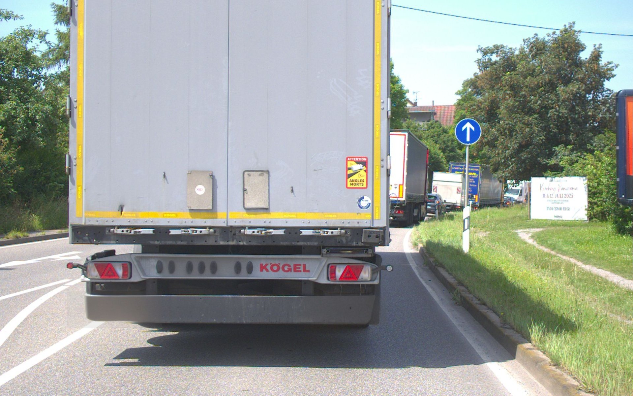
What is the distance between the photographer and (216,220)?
8.81 meters

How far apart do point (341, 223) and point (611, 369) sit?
2.28 meters

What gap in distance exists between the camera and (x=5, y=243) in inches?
978

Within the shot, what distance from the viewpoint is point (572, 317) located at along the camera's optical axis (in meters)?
11.2

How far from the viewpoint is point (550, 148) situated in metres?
50.4

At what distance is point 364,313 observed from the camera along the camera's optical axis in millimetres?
8918

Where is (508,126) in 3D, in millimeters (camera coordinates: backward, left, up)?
(-51801, -8896, 3059)

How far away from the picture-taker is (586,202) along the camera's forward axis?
1801 inches

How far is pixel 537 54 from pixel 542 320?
4348 centimetres

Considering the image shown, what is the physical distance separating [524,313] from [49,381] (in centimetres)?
523

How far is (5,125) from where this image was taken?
3032 centimetres

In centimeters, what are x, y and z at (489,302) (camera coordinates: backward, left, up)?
(-1310, -203, -125)

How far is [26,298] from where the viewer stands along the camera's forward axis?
14.4 meters

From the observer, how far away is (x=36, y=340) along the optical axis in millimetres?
10755

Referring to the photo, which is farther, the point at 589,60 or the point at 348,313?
the point at 589,60

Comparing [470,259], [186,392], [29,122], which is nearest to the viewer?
[186,392]

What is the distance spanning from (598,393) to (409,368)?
220 cm

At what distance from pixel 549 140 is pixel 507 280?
35.7 meters

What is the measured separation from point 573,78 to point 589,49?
2.40 metres

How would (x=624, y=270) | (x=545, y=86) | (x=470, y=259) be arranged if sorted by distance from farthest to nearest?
(x=545, y=86)
(x=624, y=270)
(x=470, y=259)

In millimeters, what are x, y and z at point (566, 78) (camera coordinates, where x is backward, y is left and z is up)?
(-50643, -11298, 5124)

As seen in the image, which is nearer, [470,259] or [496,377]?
[496,377]
